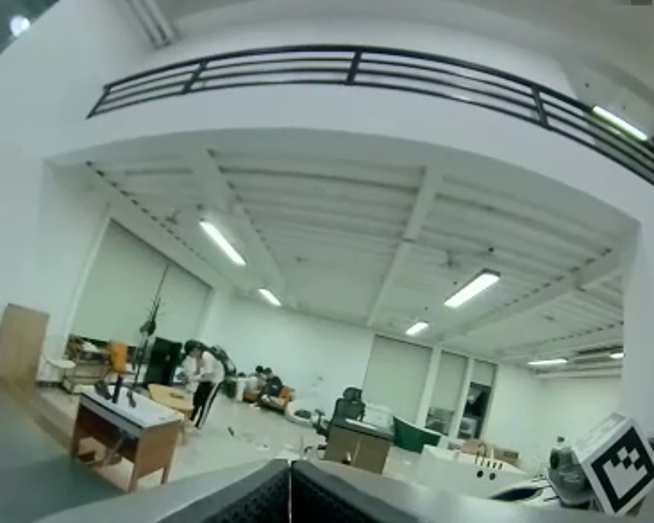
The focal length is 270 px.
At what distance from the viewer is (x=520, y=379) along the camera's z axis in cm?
547.8

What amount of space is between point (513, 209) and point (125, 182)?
13.851 ft

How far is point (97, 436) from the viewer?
109.0cm

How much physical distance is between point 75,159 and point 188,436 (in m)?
3.459

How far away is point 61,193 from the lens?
92.15 inches

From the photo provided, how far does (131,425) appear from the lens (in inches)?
40.81

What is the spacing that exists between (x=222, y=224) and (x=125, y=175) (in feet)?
4.522

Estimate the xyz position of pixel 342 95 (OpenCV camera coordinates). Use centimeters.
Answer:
(12.3, -111.4, 175.8)

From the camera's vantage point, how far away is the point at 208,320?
5.241m

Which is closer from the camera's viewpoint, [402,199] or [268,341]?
[402,199]

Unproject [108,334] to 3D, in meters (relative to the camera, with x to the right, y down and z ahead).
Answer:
(-3.309, 0.972, 3.185)

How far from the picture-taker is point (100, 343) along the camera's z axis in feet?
9.979

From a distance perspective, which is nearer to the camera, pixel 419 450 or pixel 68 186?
pixel 68 186

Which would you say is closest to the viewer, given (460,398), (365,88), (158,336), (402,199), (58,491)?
(58,491)

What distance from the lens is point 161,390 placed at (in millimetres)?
2767

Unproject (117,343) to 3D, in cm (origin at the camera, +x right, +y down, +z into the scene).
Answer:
(-321.6, 113.5, 325.4)

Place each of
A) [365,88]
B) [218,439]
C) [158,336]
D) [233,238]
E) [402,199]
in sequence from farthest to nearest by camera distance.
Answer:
[158,336]
[233,238]
[218,439]
[402,199]
[365,88]

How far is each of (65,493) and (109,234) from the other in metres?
3.528

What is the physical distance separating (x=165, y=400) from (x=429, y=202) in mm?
3300

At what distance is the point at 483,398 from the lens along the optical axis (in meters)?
5.374

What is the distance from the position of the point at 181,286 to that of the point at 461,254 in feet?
15.937

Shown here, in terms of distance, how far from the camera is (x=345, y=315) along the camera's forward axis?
6366 millimetres

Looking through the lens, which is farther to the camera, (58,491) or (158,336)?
(158,336)
